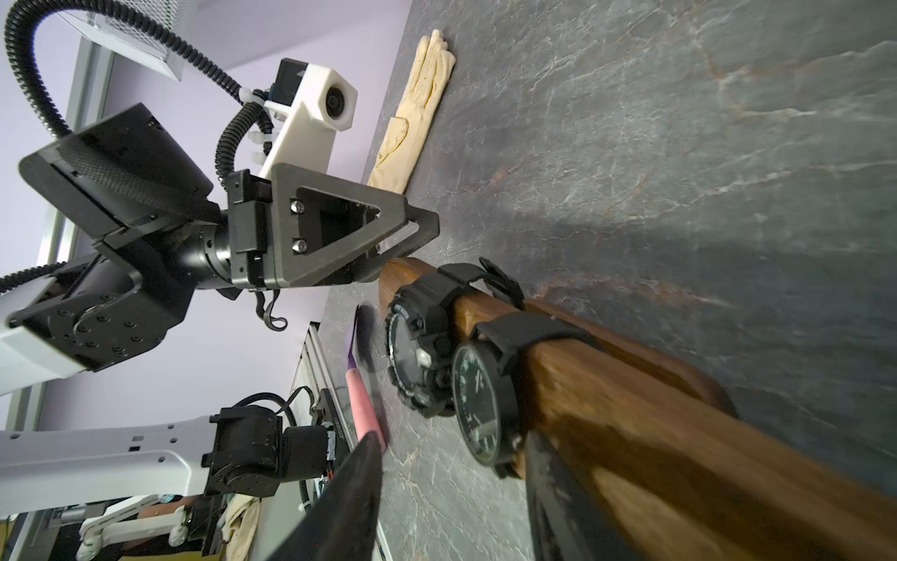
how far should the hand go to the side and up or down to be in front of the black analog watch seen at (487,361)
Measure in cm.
Right 1.2 cm, up 1.4 cm
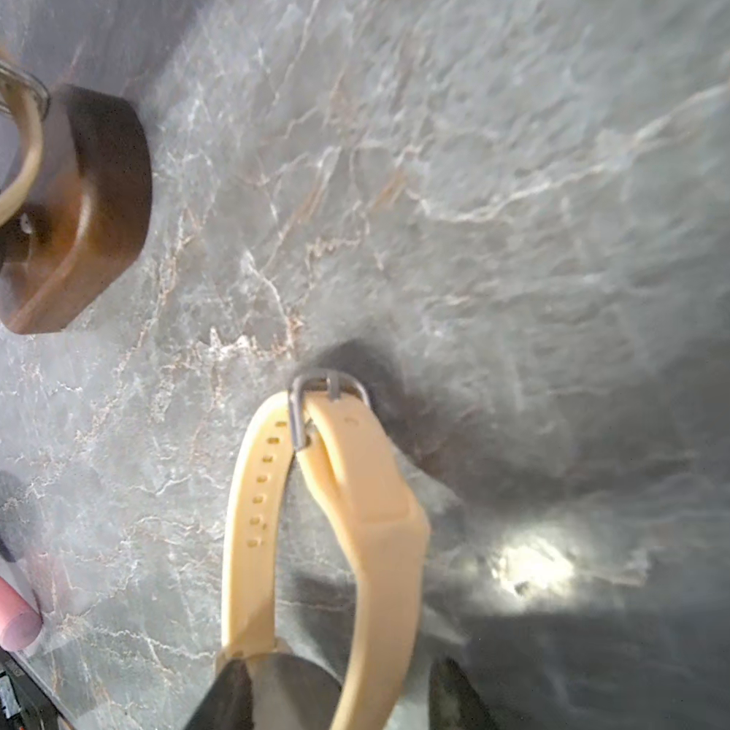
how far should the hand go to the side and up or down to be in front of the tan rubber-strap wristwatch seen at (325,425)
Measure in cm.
Left 0.3 cm, up 4.6 cm
